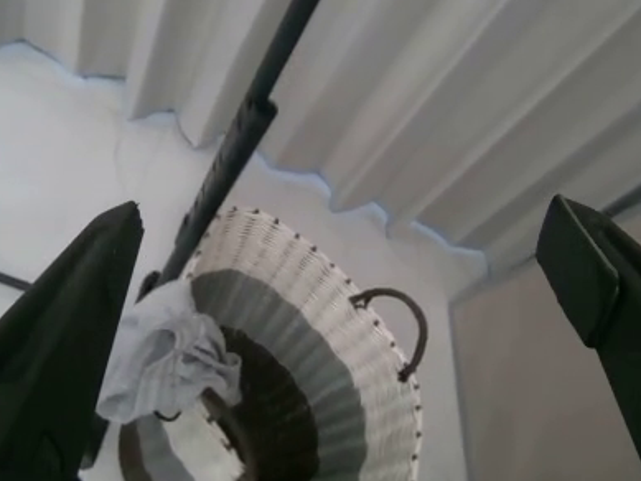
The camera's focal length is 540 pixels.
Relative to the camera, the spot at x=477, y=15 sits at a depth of 107.5 cm.
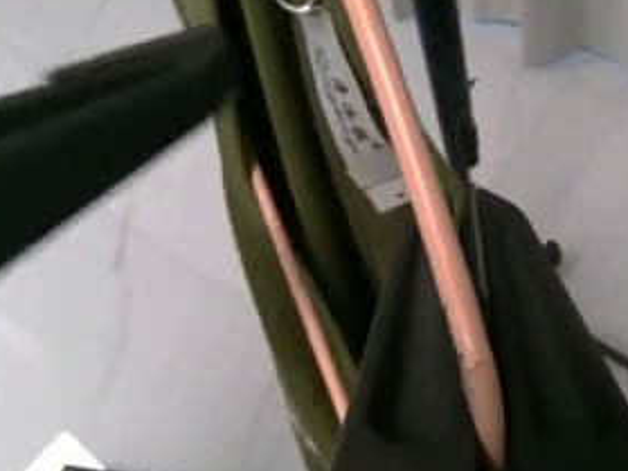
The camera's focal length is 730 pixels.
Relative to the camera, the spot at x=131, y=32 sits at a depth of 202.4 cm.
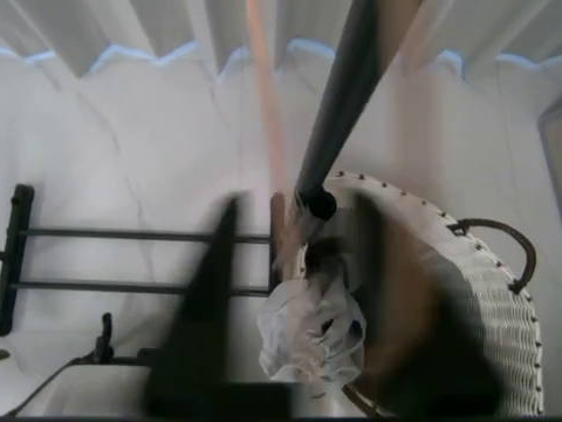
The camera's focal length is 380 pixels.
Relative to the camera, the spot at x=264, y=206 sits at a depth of 107.3 cm.
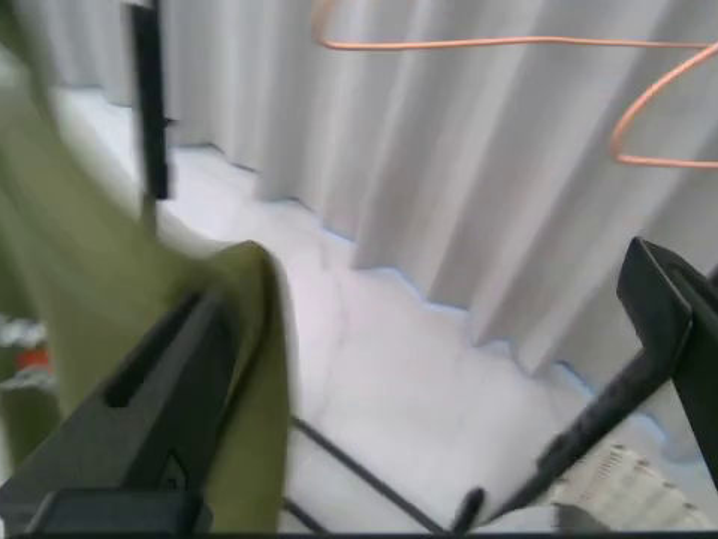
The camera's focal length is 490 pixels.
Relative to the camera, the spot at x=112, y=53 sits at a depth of 161.5 cm.
